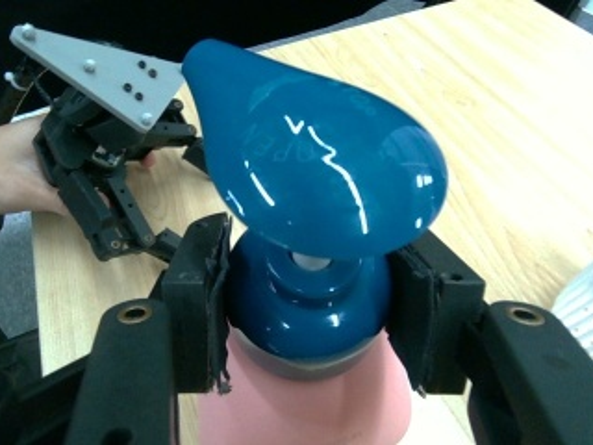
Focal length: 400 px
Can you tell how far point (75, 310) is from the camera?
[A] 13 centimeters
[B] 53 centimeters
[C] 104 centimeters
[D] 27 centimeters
D
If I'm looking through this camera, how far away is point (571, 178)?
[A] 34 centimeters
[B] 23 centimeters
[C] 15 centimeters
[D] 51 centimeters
A
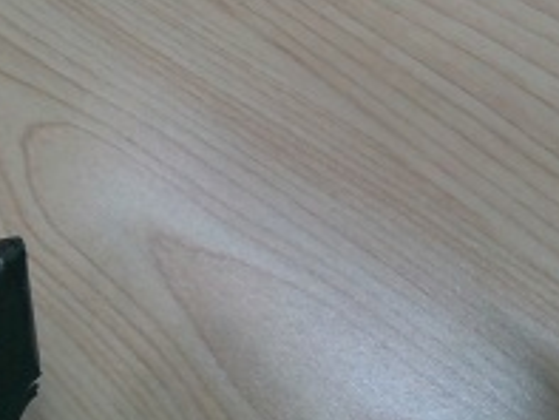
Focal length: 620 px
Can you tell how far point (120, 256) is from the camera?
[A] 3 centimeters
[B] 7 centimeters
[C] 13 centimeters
C
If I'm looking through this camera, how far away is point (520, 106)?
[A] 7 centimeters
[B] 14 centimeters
B
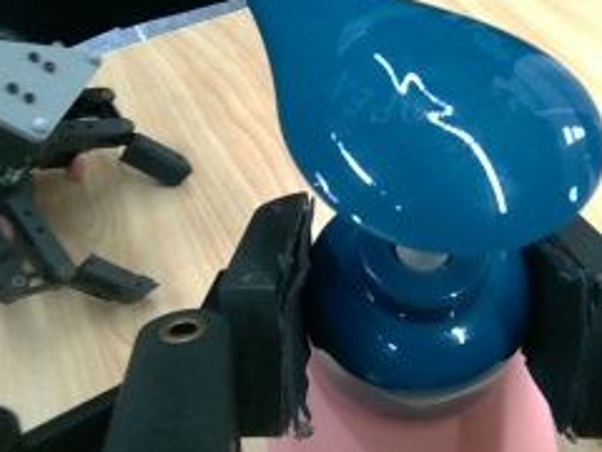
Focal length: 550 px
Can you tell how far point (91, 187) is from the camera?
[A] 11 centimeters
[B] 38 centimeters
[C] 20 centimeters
B
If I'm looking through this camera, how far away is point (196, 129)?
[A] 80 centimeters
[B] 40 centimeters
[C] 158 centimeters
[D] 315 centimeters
B
